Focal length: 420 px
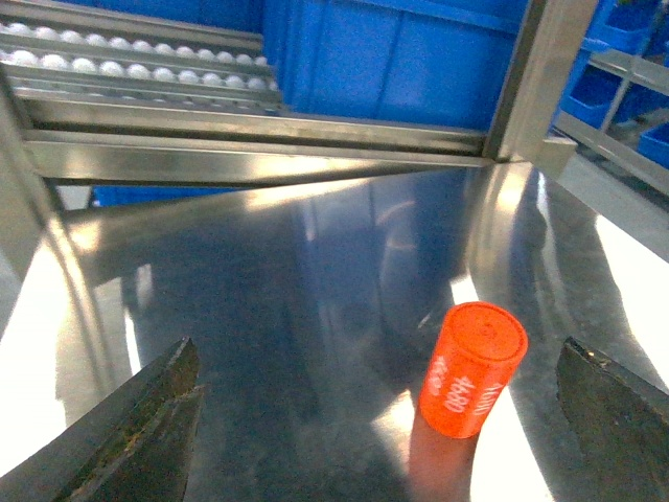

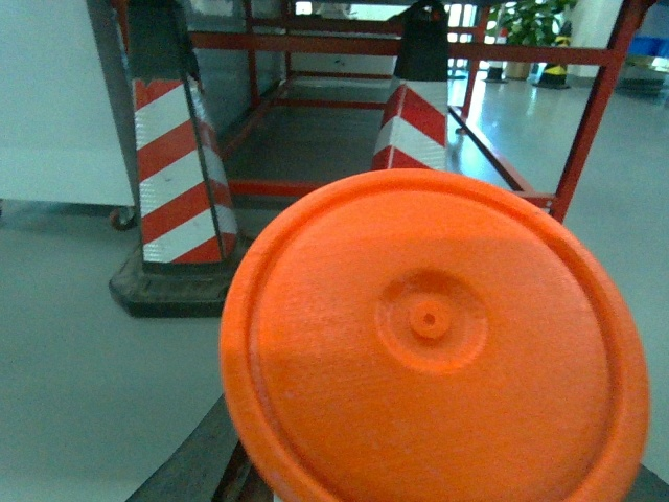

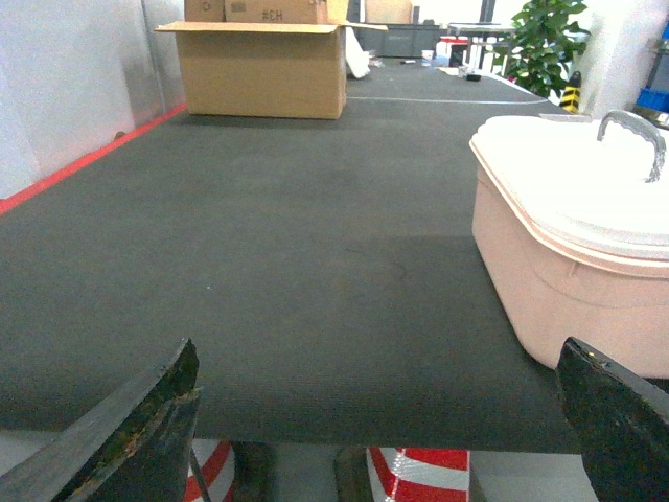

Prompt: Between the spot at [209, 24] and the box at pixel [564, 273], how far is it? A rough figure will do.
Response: 115 cm

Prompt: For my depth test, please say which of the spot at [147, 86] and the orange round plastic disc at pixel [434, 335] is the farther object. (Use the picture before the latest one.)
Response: the spot at [147, 86]

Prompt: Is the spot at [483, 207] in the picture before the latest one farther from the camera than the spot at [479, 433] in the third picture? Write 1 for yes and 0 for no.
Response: 0

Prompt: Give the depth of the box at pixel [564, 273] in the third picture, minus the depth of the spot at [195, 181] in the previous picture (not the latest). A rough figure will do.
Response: -60 cm

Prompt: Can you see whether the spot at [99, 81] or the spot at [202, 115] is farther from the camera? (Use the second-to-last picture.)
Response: the spot at [99, 81]

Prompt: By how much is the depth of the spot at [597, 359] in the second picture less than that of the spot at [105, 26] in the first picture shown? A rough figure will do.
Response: 69 cm

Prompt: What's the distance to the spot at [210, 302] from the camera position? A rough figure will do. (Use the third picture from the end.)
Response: 37 cm

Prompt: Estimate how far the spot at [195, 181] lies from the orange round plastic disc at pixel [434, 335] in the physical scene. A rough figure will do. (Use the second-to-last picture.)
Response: 93 cm

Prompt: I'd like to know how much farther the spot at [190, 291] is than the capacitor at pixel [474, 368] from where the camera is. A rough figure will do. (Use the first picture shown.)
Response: 15 cm

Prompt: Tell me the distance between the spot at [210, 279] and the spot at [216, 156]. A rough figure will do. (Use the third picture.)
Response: 51 cm

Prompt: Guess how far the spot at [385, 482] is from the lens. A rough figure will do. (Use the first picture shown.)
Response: 26 cm

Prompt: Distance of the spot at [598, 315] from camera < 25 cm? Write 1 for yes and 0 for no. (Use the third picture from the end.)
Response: 0

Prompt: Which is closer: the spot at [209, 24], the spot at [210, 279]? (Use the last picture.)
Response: the spot at [210, 279]

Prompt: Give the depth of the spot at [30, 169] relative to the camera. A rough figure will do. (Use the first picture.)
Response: 44 cm

